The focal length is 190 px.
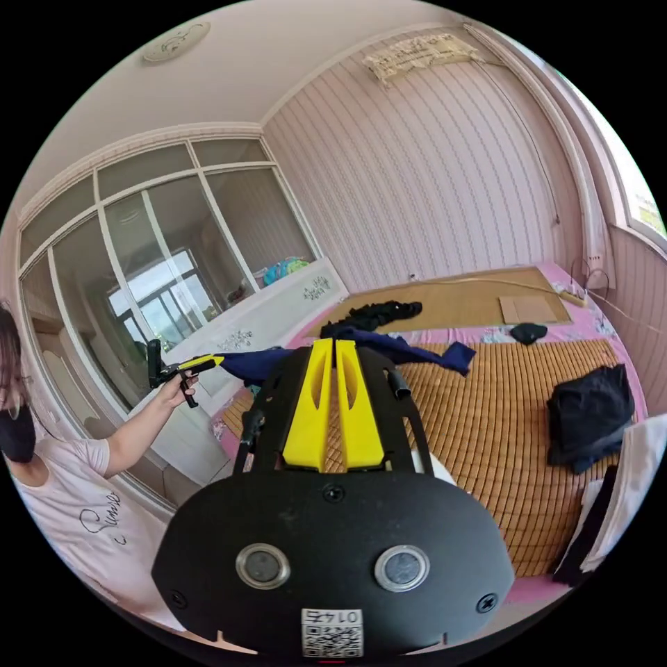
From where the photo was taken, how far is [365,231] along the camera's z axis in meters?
1.865

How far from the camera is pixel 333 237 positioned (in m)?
2.110

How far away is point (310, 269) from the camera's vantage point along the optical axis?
2.173 metres

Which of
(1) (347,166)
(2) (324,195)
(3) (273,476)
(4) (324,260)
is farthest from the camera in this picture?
(4) (324,260)

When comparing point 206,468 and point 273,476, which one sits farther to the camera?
point 206,468

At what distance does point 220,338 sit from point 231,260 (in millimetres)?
764

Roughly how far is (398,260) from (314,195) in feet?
3.906

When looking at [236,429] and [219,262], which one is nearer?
[236,429]

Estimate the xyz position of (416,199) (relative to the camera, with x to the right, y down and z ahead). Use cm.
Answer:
(75.1, -123.8, 136.6)

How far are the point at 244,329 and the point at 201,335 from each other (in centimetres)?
37.6

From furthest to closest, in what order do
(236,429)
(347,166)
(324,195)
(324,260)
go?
1. (324,260)
2. (324,195)
3. (347,166)
4. (236,429)

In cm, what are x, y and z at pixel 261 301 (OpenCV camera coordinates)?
(-65.3, -36.0, 174.1)

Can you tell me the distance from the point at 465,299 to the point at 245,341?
175.2cm

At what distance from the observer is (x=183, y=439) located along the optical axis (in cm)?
124.4

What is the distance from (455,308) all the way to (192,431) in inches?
87.76

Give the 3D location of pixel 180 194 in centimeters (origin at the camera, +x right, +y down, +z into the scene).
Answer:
(-142.4, -137.4, 119.7)

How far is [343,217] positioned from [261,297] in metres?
1.221

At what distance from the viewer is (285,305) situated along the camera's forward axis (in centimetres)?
190.3

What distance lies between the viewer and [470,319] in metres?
0.963

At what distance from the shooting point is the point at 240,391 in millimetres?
1510

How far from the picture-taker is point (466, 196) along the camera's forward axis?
109.7 centimetres

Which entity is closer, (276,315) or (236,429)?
(236,429)

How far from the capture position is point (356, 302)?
6.677 feet
